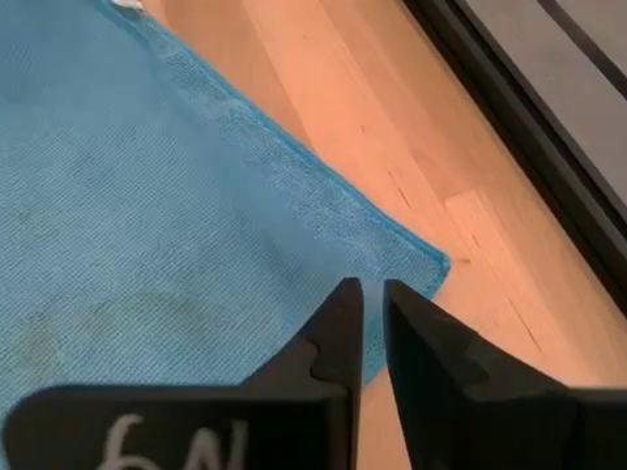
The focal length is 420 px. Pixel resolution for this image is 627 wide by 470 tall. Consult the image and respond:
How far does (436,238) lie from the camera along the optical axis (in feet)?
0.702

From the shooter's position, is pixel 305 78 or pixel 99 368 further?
pixel 305 78

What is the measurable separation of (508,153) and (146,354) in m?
0.214

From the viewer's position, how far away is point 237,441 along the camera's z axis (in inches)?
1.42

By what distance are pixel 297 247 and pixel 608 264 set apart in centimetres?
15.2

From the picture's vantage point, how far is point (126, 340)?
18.1cm

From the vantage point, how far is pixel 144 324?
184 millimetres

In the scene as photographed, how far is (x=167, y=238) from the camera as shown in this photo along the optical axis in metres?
0.201

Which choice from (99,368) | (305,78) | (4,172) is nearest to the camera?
(99,368)

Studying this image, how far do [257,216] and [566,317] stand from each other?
0.157 meters

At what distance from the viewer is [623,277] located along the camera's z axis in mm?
198

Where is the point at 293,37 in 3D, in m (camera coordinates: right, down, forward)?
(-0.012, -0.122, 0.262)

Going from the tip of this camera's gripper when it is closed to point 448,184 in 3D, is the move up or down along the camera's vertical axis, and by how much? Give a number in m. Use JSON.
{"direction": "up", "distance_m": 0.046}

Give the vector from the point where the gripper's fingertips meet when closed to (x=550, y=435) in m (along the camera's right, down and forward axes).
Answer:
(0.011, 0.001, -0.069)

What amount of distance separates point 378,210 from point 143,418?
0.187m

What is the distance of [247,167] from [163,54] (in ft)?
0.303

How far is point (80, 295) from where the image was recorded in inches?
7.36

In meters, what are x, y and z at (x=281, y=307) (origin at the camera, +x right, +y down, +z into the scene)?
(-0.014, 0.033, 0.192)

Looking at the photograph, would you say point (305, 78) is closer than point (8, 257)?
No

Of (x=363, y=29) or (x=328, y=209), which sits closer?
(x=328, y=209)

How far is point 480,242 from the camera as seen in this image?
21.5 cm

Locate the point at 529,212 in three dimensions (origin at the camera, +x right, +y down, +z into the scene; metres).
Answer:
(0.116, -0.012, 0.225)

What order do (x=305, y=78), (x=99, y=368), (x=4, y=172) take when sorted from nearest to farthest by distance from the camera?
(x=99, y=368) → (x=4, y=172) → (x=305, y=78)

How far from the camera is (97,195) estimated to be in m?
0.207

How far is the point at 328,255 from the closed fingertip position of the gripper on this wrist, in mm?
96

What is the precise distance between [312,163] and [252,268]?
65 millimetres

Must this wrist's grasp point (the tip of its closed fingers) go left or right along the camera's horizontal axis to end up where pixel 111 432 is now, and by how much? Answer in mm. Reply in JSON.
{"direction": "left", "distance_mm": 29}
